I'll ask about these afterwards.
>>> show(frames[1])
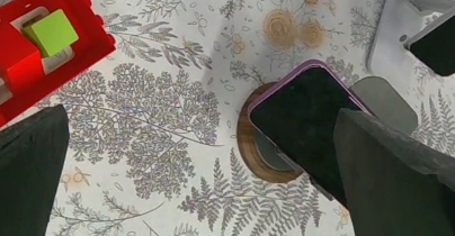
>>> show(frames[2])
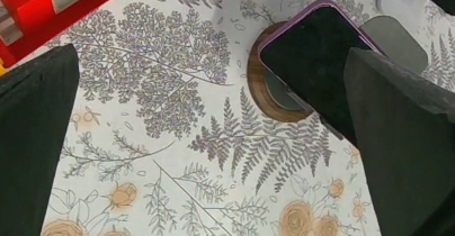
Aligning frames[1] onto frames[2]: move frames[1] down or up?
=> Up
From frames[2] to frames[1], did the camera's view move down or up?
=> Up
